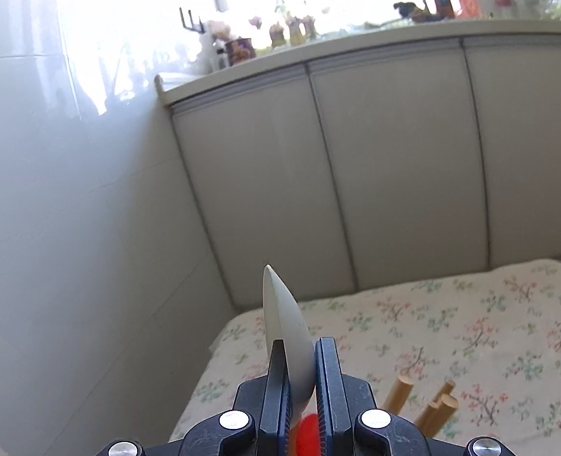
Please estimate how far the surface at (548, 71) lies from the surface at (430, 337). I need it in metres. A straight line from the surface at (548, 71) to the surface at (430, 337) would be 0.776 m long.
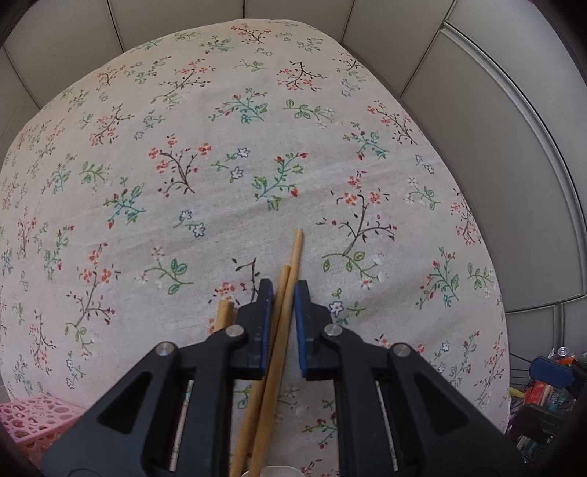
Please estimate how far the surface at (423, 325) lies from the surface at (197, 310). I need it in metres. A straight line from the surface at (423, 325) to the surface at (197, 310) would be 0.146 m long.
